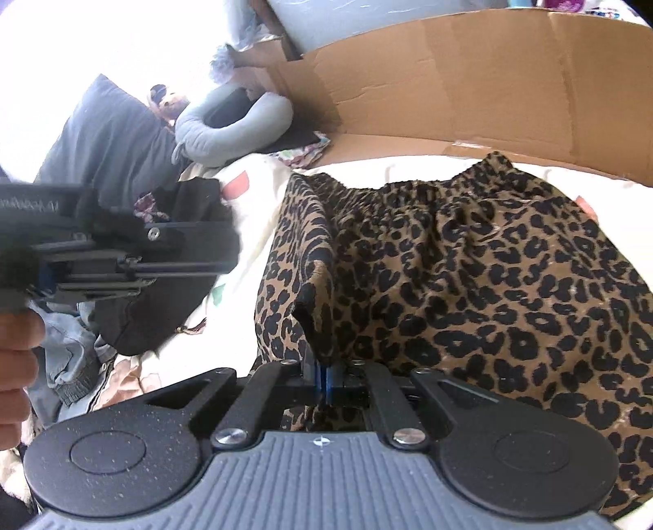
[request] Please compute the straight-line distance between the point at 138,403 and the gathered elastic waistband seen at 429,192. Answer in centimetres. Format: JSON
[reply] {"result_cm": 30.4}
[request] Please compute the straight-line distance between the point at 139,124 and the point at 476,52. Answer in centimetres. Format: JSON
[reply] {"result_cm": 71.6}
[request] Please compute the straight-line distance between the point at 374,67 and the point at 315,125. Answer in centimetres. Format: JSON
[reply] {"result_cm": 25.7}
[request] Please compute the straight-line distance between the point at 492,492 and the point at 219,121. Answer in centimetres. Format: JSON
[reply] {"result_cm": 72.5}
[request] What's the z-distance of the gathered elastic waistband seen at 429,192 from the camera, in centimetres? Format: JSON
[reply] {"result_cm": 29.5}
